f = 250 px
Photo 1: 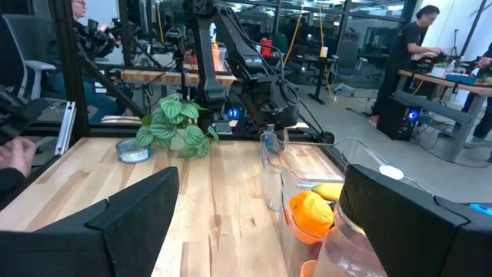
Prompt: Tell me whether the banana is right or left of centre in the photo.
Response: right

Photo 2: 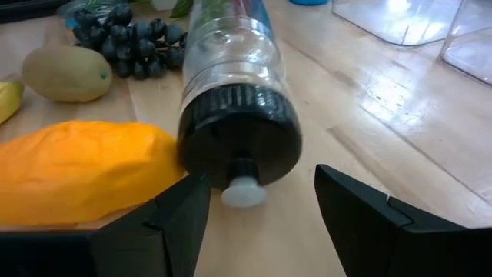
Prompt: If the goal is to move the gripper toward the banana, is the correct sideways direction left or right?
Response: left

